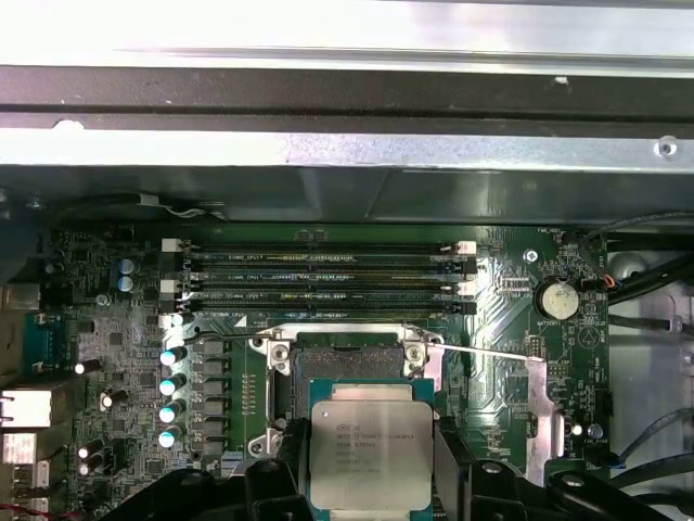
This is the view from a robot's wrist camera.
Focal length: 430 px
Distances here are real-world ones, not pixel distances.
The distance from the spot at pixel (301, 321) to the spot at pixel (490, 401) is 0.110 m.
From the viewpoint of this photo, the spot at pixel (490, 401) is 0.230 m away.
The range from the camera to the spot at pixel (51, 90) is 0.080 m.
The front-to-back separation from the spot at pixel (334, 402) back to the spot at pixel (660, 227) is 0.092 m.
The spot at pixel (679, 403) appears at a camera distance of 0.247 m.
